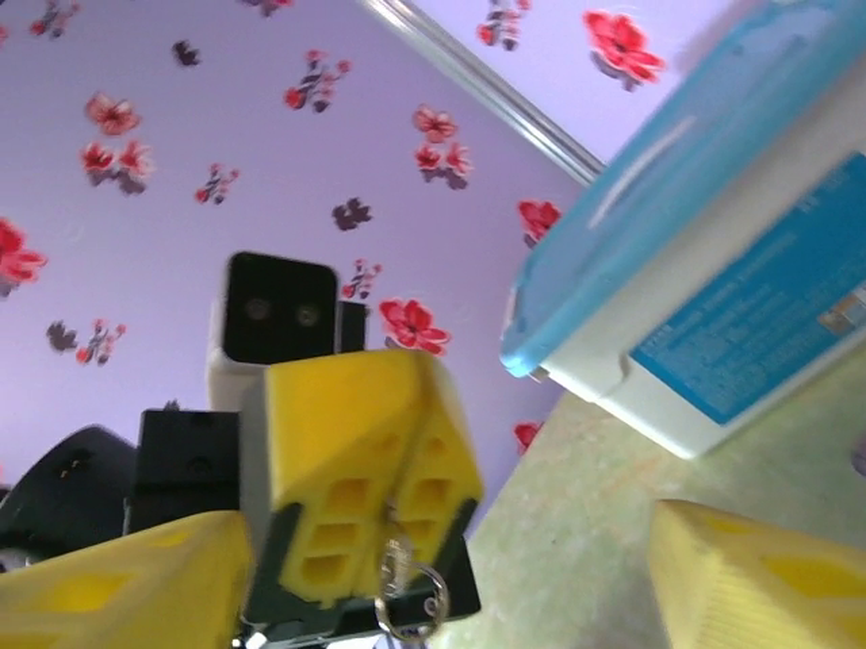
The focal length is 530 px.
**Question:** Side of the blue lid located at (792,47) with respect to the end effector: left or right?
**Answer:** That's right.

**Question:** distance from camera to the blue lid located at (792,47)?
**Answer:** Around 32 cm.

**Question:** Up or down, going by the wrist camera, to point the end effector at the blue lid located at (792,47)?
**Answer:** Move up in the image.

